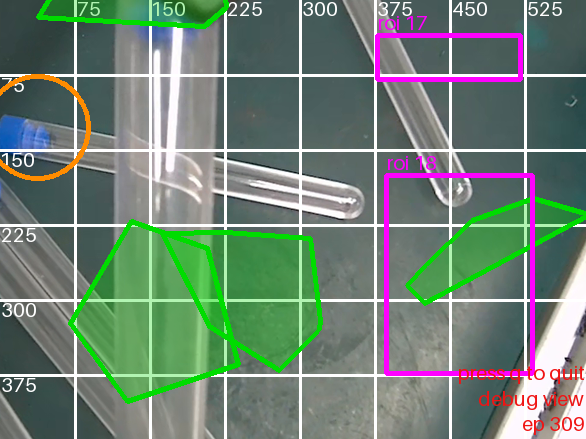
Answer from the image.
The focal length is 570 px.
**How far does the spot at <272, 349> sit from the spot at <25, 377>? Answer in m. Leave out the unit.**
0.097

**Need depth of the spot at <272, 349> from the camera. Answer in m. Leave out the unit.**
0.235

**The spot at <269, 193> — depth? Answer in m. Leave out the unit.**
0.250

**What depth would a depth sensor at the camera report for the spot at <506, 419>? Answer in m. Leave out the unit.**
0.251

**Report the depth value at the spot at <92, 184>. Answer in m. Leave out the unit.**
0.232

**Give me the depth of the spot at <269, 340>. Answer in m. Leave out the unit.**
0.236

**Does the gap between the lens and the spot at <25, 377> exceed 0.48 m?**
no

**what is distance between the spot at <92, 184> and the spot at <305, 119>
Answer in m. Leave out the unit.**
0.099

